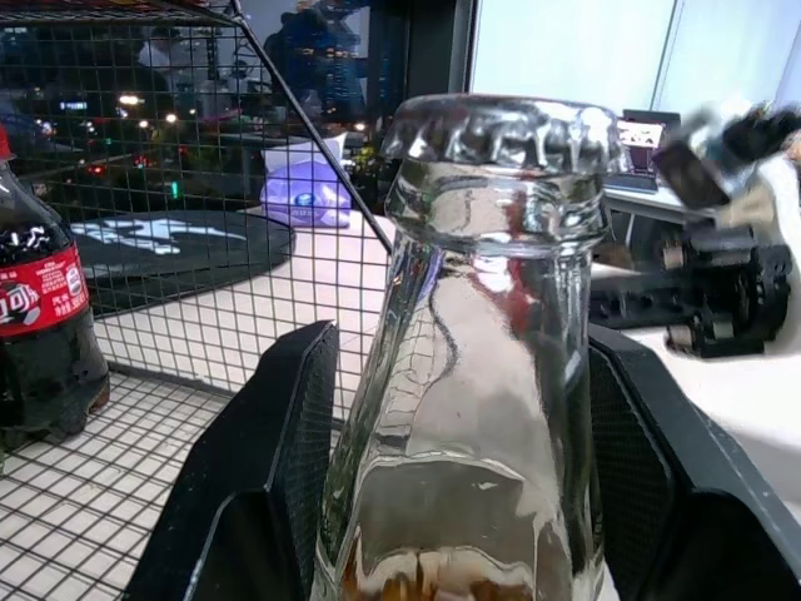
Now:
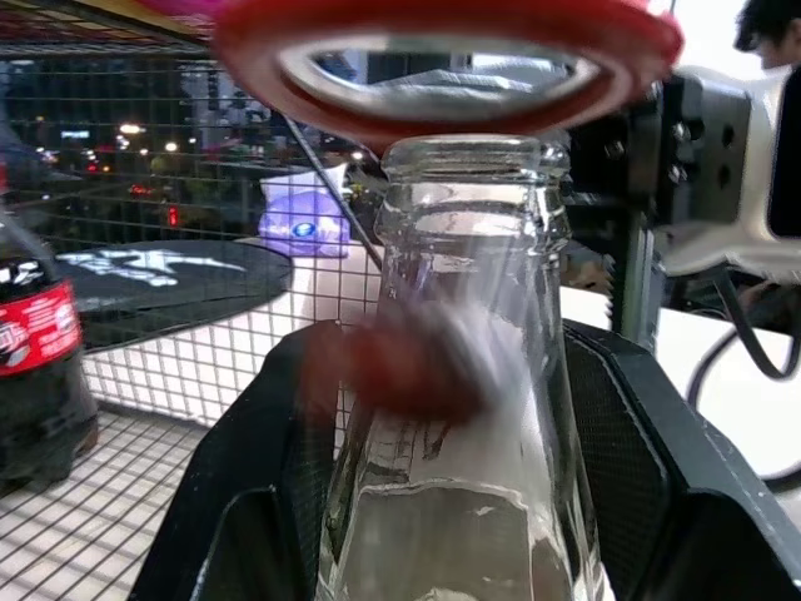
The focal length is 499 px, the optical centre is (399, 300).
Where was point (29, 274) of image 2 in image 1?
[38, 238]
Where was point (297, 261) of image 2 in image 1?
[298, 230]
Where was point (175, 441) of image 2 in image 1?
[182, 399]
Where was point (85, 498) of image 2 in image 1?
[99, 450]
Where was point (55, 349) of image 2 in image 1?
[67, 310]
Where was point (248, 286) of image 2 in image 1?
[250, 254]
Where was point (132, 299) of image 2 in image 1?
[137, 267]
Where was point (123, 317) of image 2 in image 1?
[129, 283]
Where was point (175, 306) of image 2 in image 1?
[179, 273]
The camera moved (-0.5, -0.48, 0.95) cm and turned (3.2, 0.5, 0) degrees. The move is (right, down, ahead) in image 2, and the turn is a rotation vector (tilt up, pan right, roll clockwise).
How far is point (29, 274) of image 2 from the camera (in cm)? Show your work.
In image 1: (38, 238)
Lens distortion: small
Without the rotation = (38, 238) rotated by (-3.2, -0.5, 0) degrees = (33, 266)
Disparity in y = 266 - 274 = -8 px, too small to triangulate
Depth: about 21.6 cm
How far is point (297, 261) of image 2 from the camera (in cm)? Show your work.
In image 1: (298, 230)
Lens distortion: small
Without the rotation = (298, 230) rotated by (-3.2, -0.5, 0) degrees = (294, 258)
Disparity in x = 294 - 297 = -3 px, too small to triangulate
Depth: about 64.6 cm
